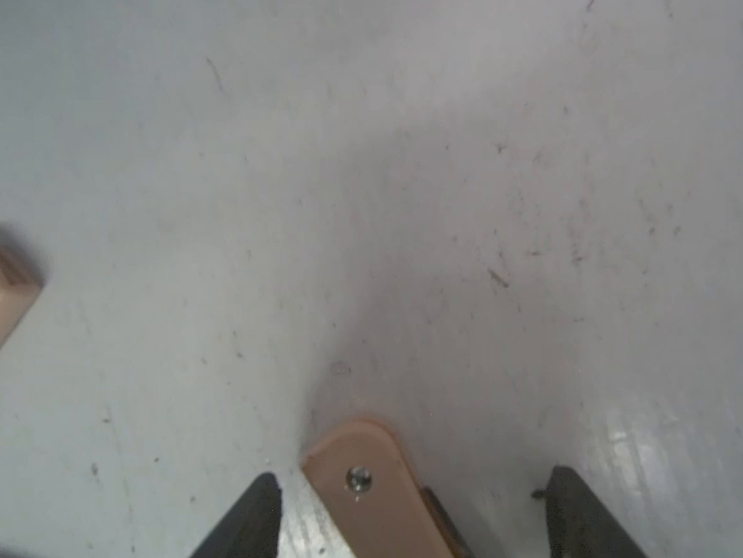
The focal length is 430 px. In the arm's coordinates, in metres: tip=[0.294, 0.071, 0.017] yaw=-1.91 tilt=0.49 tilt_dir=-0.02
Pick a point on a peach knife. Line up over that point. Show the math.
Peach knife: pixel (384, 510)
Where the gripper would land: (397, 495)
Offset right in the picture ≈ -0.002 m
Offset up in the picture ≈ -0.002 m
Picture right, in the arm's axes = (cos(yaw), sin(yaw)) = (cos(-1.91), sin(-1.91)) = (-0.333, -0.943)
Picture up, in the arm's axes = (-sin(yaw), cos(yaw)) = (0.943, -0.333)
Move = offset right × picture right + offset up × picture up = -0.002 × (-0.333, -0.943) + (-0.002) × (0.943, -0.333) = (-0.001, 0.003) m
Target = tip + move = (0.294, 0.071) + (-0.001, 0.003) = (0.293, 0.074) m
Length of the move = √((-0.001)² + 0.003²) = 0.003 m
Already lined up (within 0.02 m)? 0.003 < 0.02, so yes
